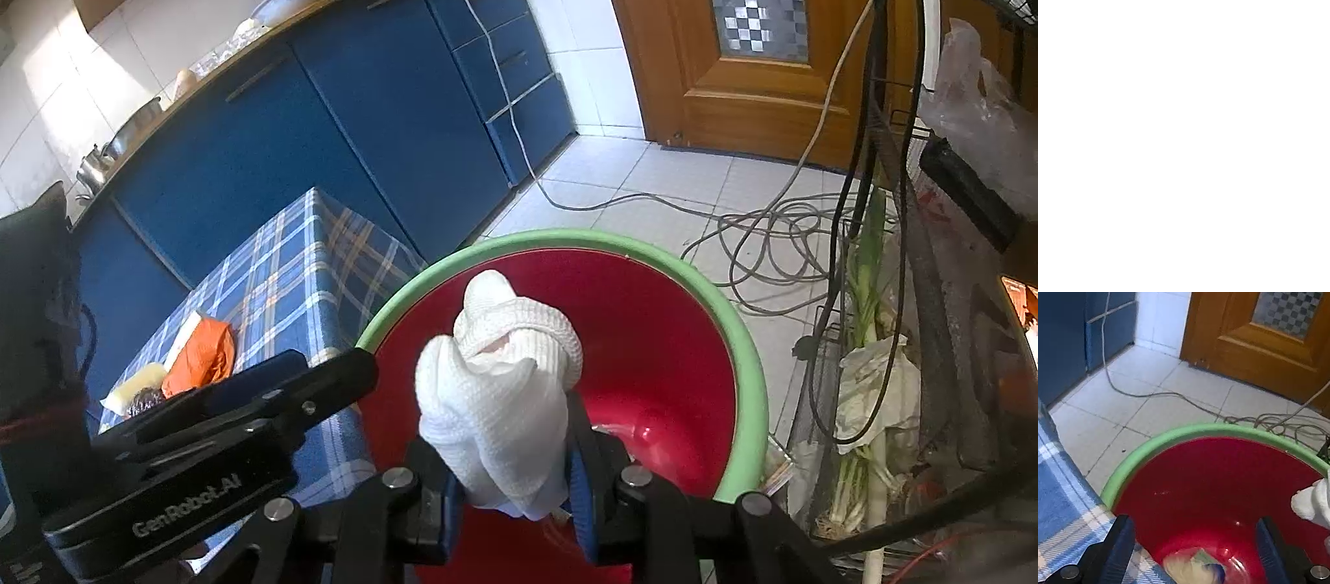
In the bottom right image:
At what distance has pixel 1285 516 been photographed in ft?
0.980

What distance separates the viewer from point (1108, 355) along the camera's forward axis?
1.205 metres

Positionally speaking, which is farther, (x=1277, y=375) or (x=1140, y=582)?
(x=1277, y=375)

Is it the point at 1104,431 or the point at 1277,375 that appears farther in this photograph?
the point at 1277,375

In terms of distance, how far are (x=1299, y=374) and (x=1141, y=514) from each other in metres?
1.129

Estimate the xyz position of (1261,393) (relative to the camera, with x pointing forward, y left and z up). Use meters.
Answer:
(1.271, -0.386, 0.229)

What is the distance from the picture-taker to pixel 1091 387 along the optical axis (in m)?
1.108

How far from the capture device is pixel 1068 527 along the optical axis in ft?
0.466

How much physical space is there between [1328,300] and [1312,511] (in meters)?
1.107

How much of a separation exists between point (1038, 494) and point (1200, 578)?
0.275m

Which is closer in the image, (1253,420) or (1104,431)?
(1104,431)

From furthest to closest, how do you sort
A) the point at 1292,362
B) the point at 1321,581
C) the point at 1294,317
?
the point at 1292,362 → the point at 1294,317 → the point at 1321,581

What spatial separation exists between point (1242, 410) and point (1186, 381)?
11.90 inches

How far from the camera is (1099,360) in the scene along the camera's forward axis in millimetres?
1161

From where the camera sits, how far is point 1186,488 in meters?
0.292

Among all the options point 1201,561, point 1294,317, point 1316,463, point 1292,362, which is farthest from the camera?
point 1292,362

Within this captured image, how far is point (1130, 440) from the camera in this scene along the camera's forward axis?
3.095 feet

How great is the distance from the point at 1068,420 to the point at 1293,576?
102.0cm

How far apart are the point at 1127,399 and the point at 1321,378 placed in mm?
903

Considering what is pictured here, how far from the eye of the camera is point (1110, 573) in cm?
8.1

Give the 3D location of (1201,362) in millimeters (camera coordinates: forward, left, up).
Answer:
(1281, -88, 380)

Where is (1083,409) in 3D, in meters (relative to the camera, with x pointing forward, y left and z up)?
(1.009, 0.407, 0.117)

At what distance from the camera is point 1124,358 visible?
4.278 ft
